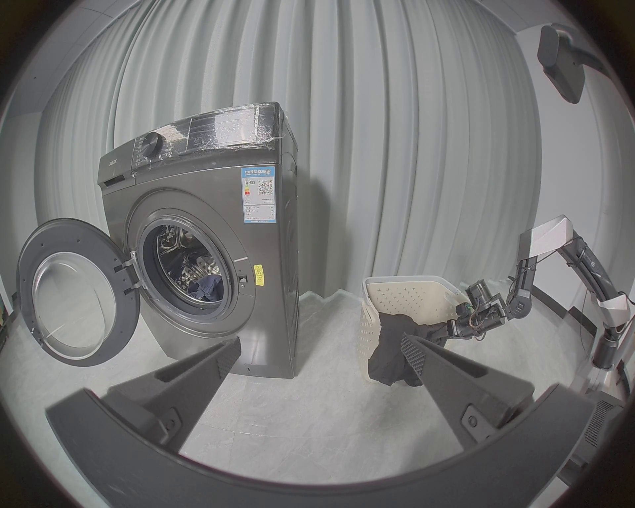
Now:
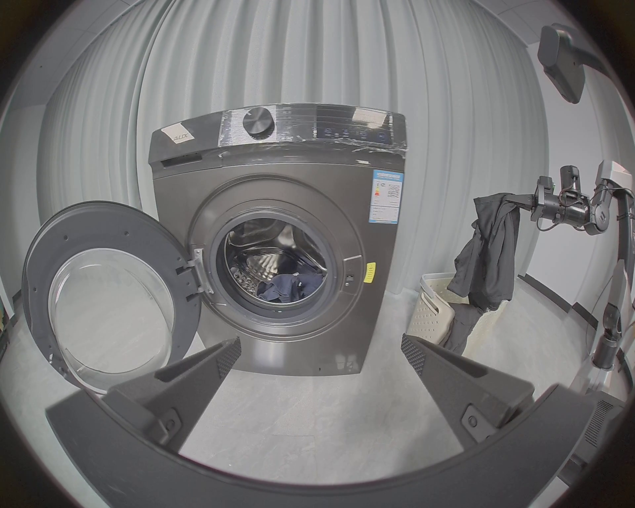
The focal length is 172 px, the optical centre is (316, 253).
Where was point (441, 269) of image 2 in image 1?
[409, 272]
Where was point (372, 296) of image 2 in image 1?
[271, 300]
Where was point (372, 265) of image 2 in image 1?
[259, 267]
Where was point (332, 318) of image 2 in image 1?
[240, 319]
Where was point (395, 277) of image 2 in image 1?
[357, 280]
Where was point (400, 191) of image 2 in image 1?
[273, 187]
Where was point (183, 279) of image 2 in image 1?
[120, 276]
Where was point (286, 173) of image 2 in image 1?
[173, 184]
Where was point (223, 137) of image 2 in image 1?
[133, 160]
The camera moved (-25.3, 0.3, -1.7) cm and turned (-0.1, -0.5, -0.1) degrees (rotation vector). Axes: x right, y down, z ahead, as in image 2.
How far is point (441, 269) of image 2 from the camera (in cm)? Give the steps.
Same point in image 1: (409, 272)
Lens distortion: too large to triangulate
Estimated depth ≈ 105.9 cm
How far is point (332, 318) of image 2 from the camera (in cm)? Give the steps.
Same point in image 1: (240, 319)
Lens distortion: too large to triangulate
Estimated depth ≈ 45.8 cm
